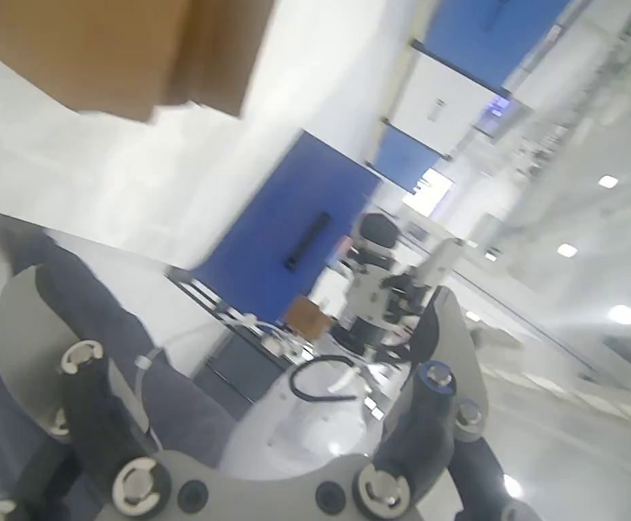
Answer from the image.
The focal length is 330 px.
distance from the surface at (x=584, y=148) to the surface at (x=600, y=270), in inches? 73.0 in
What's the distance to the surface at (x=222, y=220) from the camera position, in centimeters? 56.0 cm
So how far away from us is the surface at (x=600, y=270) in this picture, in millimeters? 5191 mm
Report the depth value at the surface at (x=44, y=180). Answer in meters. 0.210 m
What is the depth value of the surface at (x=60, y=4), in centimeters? 11.9 cm
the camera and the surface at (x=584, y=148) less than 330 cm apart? Nope
